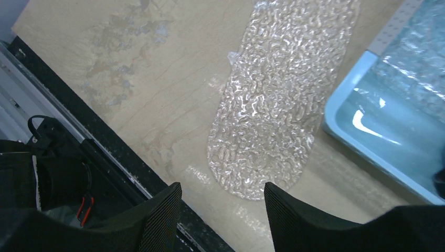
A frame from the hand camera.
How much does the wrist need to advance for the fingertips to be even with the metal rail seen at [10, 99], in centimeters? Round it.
22 centimeters.
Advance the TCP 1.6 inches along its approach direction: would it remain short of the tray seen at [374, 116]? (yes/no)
Yes.
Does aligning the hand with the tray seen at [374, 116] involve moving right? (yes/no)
Yes.
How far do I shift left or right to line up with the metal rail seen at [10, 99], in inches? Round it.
Left 13 inches.
